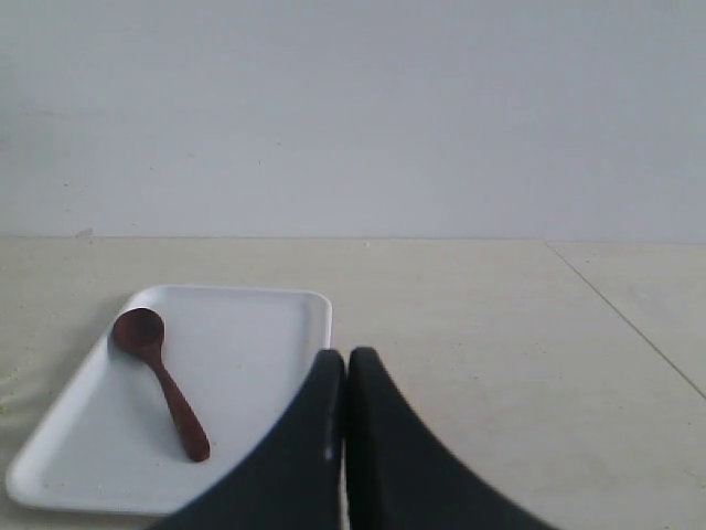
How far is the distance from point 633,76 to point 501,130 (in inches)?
6.18

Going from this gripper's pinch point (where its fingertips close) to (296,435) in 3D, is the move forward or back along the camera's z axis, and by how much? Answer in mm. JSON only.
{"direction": "back", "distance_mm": 39}

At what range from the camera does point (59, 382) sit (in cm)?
43.3

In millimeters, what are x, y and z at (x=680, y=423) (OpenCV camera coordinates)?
(257, 142, 428)

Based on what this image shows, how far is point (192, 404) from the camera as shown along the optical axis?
1.364 ft

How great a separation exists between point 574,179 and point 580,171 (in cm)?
1.2

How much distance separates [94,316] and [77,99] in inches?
9.76

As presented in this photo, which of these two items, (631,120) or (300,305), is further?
(631,120)

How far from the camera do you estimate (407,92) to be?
0.620 meters

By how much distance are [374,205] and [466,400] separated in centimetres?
31.1

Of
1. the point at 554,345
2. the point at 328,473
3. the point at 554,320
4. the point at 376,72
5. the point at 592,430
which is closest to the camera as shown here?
the point at 328,473

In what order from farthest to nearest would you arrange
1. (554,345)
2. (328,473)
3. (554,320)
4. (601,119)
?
(601,119)
(554,320)
(554,345)
(328,473)

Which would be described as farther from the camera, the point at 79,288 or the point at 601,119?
the point at 601,119

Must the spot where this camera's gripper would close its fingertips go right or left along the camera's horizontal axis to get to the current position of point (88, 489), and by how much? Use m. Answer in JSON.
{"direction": "left", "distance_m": 0.164}

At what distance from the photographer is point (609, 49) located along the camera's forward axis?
61.2 centimetres

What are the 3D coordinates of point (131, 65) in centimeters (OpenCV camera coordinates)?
(-23.5, -18.9, 58.9)

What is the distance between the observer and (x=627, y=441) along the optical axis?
408mm

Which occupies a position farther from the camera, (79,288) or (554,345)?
(79,288)

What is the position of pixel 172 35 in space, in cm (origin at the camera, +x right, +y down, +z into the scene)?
(-18.7, -21.6, 57.6)

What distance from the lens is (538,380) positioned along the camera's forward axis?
0.468 metres

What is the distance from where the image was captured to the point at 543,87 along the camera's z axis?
2.060ft

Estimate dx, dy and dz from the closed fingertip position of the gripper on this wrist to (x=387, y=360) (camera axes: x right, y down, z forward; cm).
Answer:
(3.3, 7.3, 36.0)

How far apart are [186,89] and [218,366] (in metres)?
0.317

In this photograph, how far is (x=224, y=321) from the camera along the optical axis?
0.518 metres

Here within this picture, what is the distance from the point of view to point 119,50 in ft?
1.906

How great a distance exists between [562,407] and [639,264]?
0.331 meters

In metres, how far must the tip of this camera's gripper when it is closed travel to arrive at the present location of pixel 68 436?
0.342
